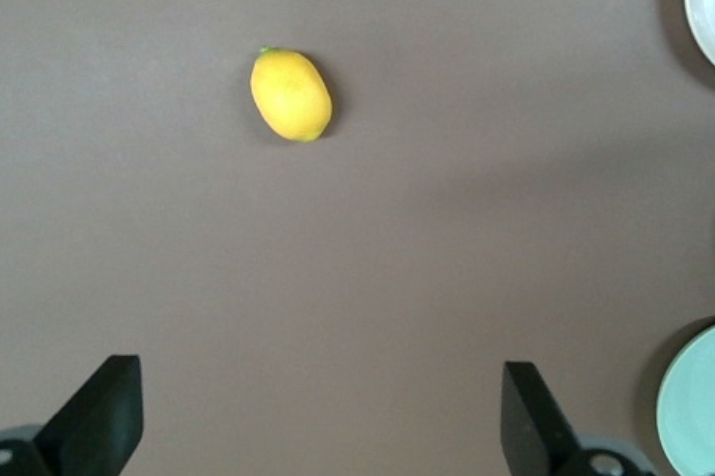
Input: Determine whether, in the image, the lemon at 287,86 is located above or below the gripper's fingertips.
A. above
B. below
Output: A.
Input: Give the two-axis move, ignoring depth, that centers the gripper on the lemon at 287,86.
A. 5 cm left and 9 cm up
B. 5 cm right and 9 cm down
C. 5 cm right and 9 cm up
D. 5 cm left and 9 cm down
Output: A.
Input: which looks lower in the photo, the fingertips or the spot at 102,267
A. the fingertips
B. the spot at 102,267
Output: A.
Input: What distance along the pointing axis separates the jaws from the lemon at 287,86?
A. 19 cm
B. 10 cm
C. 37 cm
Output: C.
